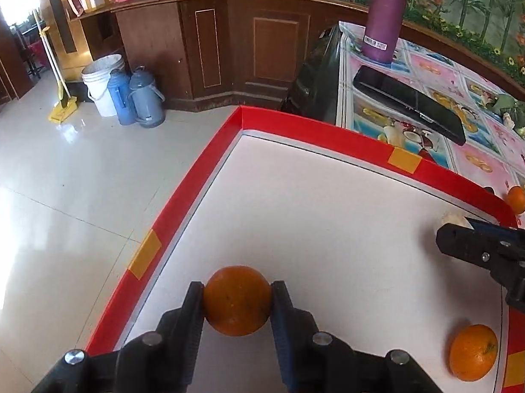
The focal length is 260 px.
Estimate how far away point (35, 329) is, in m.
0.826
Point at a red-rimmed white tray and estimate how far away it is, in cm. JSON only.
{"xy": [402, 161], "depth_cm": 16.7}
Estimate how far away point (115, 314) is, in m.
0.117
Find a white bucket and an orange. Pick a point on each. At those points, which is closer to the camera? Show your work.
White bucket: at (103, 84), depth ≈ 132.0 cm
Orange: at (236, 299), depth ≈ 10.4 cm
Depths: 10.4 < 132.0
Closer: orange
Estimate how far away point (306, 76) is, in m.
0.311
